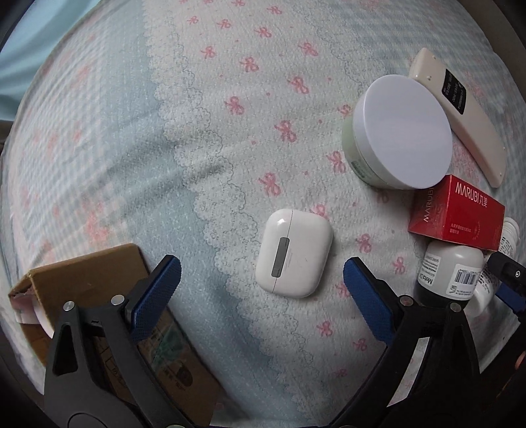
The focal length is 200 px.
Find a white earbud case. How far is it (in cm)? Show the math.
Position in the image: (294, 257)
Endpoints: (260, 245), (326, 261)
Apparent size = √((326 − 260)² + (261 − 245)²) = 68 px
Actual size ≈ 4.5 cm
Distance from the camera = focal length × actual size ÷ apparent size = 200 × 4.5 ÷ 68 = 13.2 cm
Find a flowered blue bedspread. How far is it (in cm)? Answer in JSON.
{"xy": [164, 131], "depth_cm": 14.3}
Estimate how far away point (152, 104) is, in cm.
14.3
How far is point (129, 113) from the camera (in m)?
0.144
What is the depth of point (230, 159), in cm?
14.2
